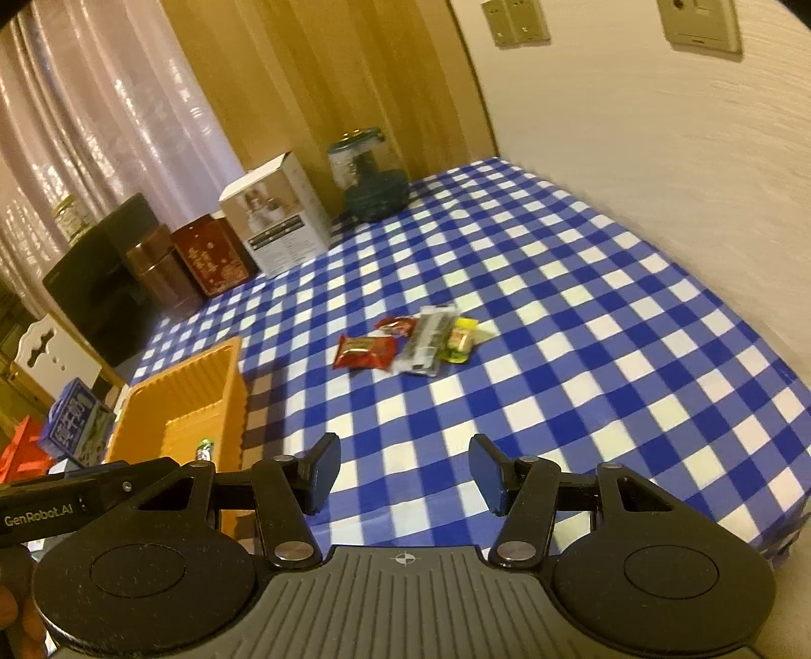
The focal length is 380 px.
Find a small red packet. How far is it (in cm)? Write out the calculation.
Location: (367, 351)
Endpoints: (364, 368), (365, 337)
Span in the image = √((365 − 364)² + (368 − 337)²) = 31 px
Actual span ≈ 3.3 cm
Depth = focal length × actual span ÷ span in the image = 380 × 3.3 ÷ 31 = 40.5 cm
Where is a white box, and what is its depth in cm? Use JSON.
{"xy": [274, 211], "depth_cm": 59.5}
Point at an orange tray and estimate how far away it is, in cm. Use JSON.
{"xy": [195, 401], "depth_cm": 46.2}
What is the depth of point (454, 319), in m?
0.390
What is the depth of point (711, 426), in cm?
21.9
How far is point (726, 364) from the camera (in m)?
0.244
